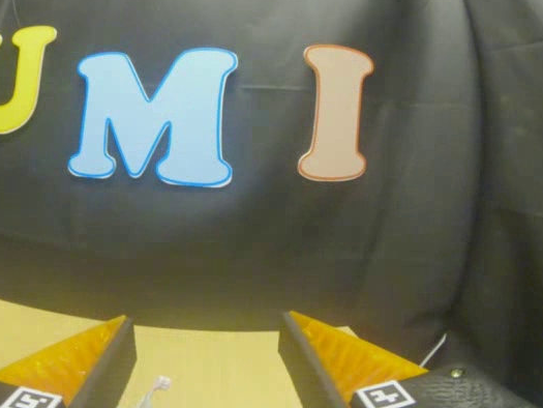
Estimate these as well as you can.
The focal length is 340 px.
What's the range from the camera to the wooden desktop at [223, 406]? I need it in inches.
17.0 in
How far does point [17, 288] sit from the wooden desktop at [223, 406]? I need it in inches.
23.3 in
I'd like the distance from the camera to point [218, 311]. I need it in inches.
27.2 in
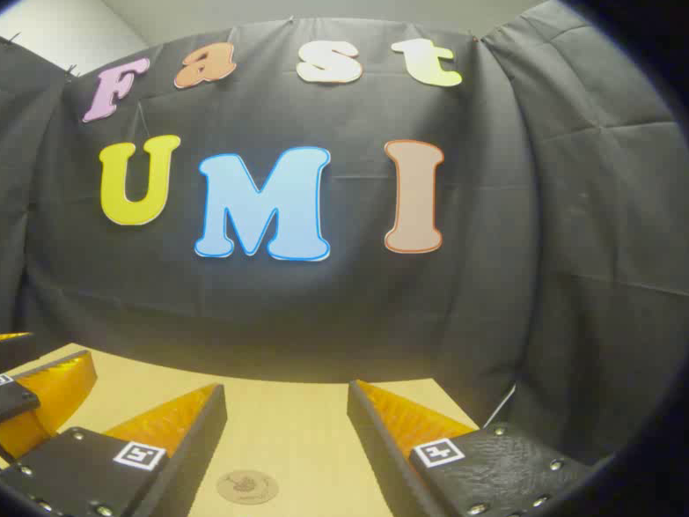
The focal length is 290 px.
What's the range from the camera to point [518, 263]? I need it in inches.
26.8 in
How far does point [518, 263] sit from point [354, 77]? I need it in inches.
30.4 in
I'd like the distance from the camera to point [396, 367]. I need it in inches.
27.8 in
